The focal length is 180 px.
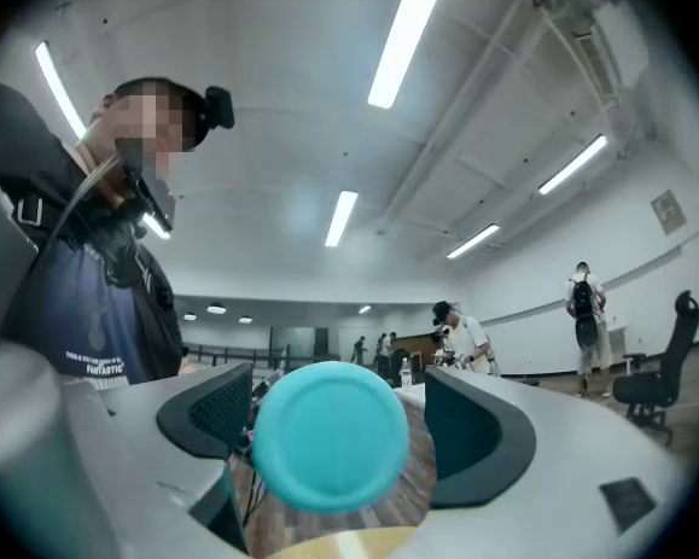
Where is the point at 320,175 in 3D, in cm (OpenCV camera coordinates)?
(-45.2, -167.8, 267.1)

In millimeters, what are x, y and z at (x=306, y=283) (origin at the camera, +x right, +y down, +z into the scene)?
(-967, 83, 3975)

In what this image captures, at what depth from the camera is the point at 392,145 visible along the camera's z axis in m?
2.236

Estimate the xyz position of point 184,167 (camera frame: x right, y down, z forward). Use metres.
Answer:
(-2.664, -1.836, 1.997)

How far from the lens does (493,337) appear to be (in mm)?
4071

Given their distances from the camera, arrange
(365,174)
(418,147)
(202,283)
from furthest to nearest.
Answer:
(202,283) → (365,174) → (418,147)

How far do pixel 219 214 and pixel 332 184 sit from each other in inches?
90.98

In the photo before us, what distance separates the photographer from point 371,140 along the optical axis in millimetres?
2173

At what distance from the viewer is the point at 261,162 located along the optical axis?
7.557 ft

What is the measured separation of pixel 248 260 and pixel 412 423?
4.302m

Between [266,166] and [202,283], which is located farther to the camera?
[202,283]

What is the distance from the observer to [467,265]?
5.218 m

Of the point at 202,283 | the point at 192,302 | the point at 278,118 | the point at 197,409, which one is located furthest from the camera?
the point at 192,302

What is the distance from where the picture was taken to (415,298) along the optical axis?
4849 mm

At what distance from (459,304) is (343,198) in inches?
198.30

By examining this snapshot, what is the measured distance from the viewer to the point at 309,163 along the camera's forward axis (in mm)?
2453

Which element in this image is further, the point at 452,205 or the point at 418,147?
the point at 452,205

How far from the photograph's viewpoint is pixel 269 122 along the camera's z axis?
1.786m

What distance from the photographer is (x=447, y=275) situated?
208.16 inches

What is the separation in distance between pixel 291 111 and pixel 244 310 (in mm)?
4441

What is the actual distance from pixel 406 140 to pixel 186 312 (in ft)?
20.242

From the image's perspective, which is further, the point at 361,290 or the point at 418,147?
the point at 361,290

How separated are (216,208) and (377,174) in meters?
3.013
